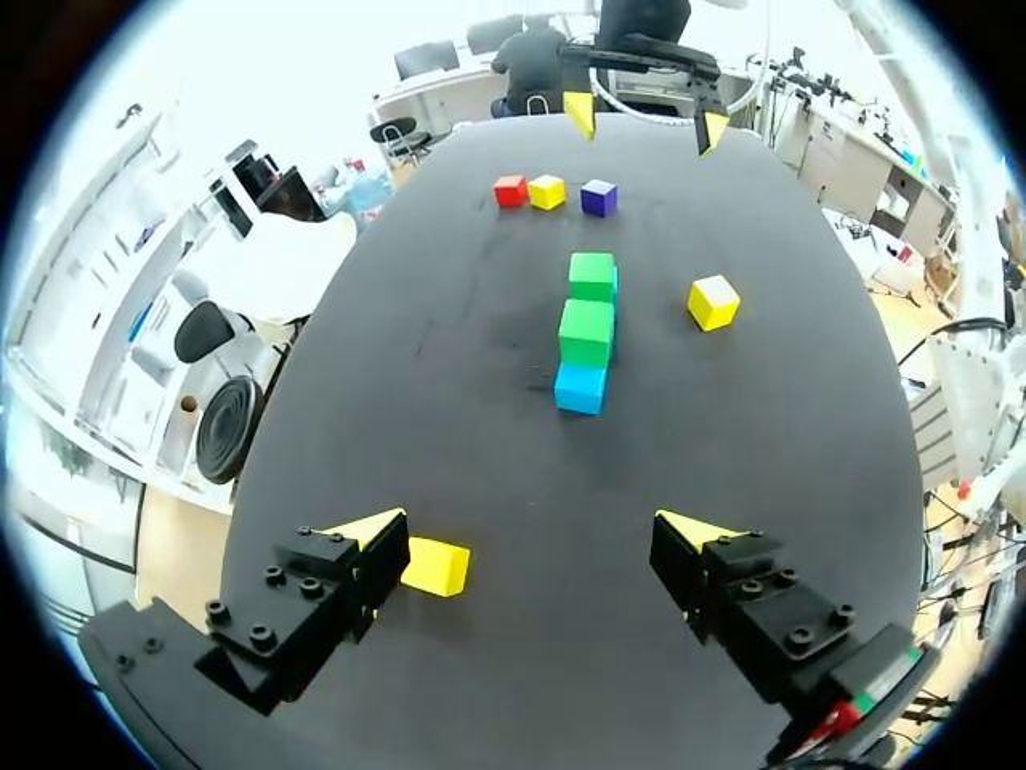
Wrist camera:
To pan the camera from the red cube at (510, 188) toward the yellow cube at (714, 300), which way should it not turn, right or left?
left
Imagine walking toward the camera from a point far beyond both objects along its line of sight. Which would you reach first, the blue cube at (579, 384) or the red cube at (510, 188)?
the red cube
If the screen darkens row by row starting at the bottom, which of the red cube at (510, 188) or the green cube at (585, 324) goes dark first?
the green cube
In the picture, is moving to the yellow cube at (714, 300) from the centre a move away from or towards the right edge?
towards
